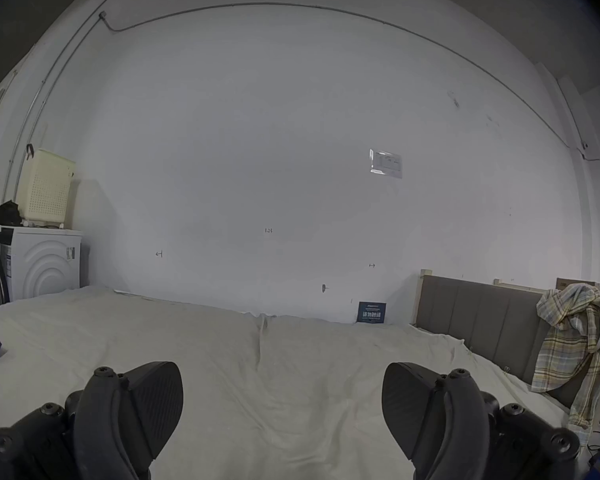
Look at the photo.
Input: Tell me if the surface at (183,214) is farther away than the surface at (202,350).
Output: Yes
Input: What's the 3D distance the surface at (176,90) to the surface at (304,167)? In metres, please.
Output: 1.12
Input: The surface at (207,211) — depth? In metres, please.
Output: 1.21
Input: Tell me how far into the scene the surface at (304,167) sits, measured from the camera. In metres, please.
Output: 1.27
